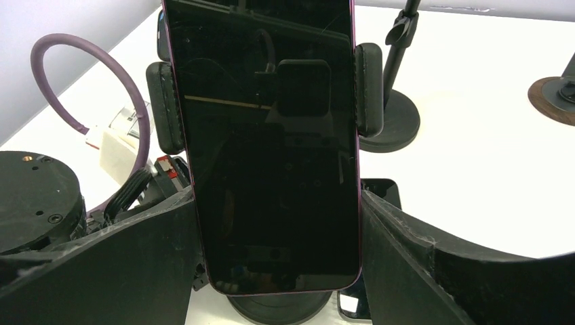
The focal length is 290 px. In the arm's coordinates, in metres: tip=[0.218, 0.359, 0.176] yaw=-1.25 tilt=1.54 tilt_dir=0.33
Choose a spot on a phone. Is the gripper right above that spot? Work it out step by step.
Phone: at (262, 51)
Going straight down, the gripper lands at: (280, 197)
Offset right in the picture ≈ 0.000 m
Offset up in the picture ≈ 0.020 m
Picture right, in the arm's axes = (cos(yaw), sin(yaw)) = (cos(-1.25), sin(-1.25)) = (0.315, -0.949)
Picture up, in the arm's axes = (-sin(yaw), cos(yaw)) = (0.949, 0.315)
Move = offset right × picture right + offset up × picture up = 0.000 × (0.315, -0.949) + 0.020 × (0.949, 0.315) = (0.019, 0.006) m
New position = tip + move = (0.218, 0.359) + (0.019, 0.006) = (0.237, 0.365) m
Length of the move = √(0.019² + 0.006²) = 0.01992 m
Lined up (within 0.02 m)? 0.01992 < 0.02, so yes
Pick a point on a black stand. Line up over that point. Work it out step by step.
Black stand: at (396, 137)
Going straight down, the gripper lands at: (280, 197)
Offset right in the picture ≈ 0.126 m
Offset up in the picture ≈ 0.171 m
Picture right, in the arm's axes = (cos(yaw), sin(yaw)) = (cos(-1.25), sin(-1.25)) = (0.315, -0.949)
Picture up, in the arm's axes = (-sin(yaw), cos(yaw)) = (0.949, 0.315)
Move = offset right × picture right + offset up × picture up = 0.126 × (0.315, -0.949) + 0.171 × (0.949, 0.315) = (0.202, -0.066) m
New position = tip + move = (0.218, 0.359) + (0.202, -0.066) = (0.420, 0.293) m
Length of the move = √(0.202² + (-0.066)²) = 0.213 m
Lined up before the move (within 0.02 m)? 0.213 ≥ 0.02, so no
